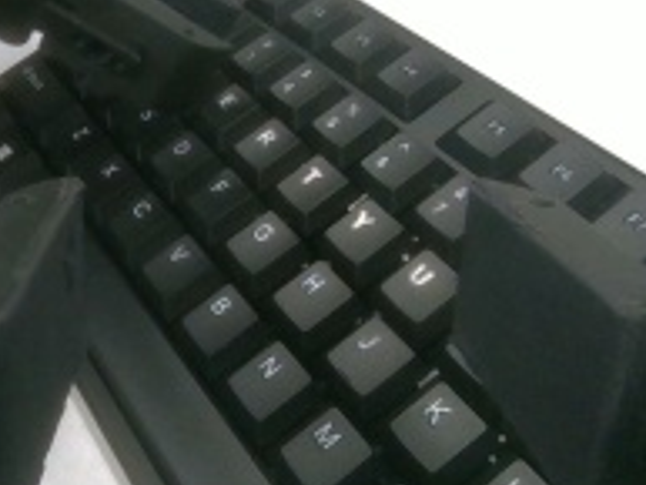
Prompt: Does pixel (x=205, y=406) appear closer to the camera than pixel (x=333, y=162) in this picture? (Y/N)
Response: Y

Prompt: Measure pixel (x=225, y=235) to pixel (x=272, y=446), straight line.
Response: 5.3 cm

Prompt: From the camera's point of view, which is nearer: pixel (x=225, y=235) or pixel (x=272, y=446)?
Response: pixel (x=272, y=446)

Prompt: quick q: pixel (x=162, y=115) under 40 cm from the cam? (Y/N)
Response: Y

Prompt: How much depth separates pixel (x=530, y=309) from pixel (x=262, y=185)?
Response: 9.7 cm

